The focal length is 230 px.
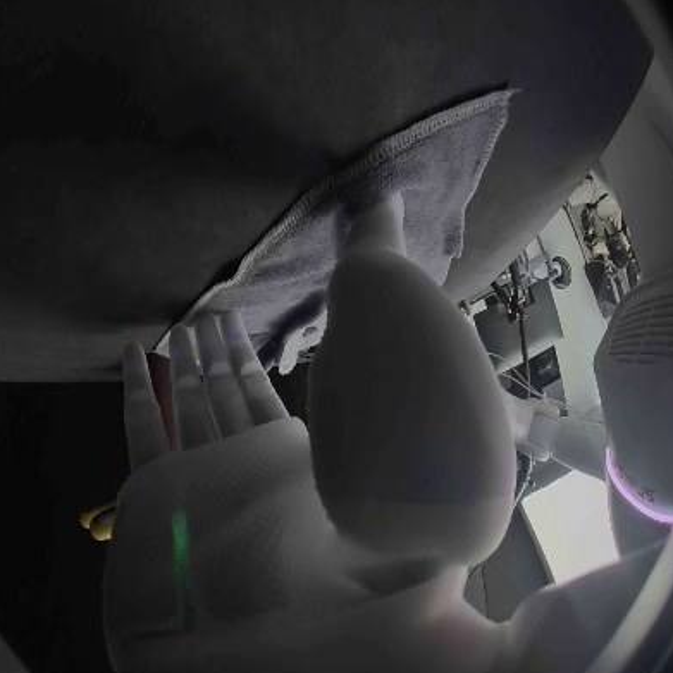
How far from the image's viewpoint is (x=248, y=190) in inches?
3.22

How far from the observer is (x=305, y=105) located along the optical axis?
2.29 inches

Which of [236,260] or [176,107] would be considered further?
[236,260]

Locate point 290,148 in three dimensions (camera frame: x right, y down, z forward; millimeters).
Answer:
(-16, -55, 72)

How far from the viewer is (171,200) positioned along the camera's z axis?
0.069 metres

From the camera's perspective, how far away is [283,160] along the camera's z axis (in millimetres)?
76

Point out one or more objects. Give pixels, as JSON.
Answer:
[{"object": "mat", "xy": [398, 185]}]

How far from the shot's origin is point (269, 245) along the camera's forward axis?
0.111 metres

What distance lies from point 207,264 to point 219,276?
1.5cm

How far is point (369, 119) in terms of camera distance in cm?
7.0

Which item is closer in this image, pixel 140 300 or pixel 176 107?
pixel 176 107

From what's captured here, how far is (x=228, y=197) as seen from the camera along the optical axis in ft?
0.264

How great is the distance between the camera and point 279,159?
75 millimetres

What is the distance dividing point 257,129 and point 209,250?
60 millimetres

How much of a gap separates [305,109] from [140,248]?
3.53 inches

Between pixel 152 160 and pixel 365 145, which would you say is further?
pixel 365 145

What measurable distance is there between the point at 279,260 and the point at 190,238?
0.185 ft

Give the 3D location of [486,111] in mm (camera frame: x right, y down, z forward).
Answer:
(72, -79, 75)
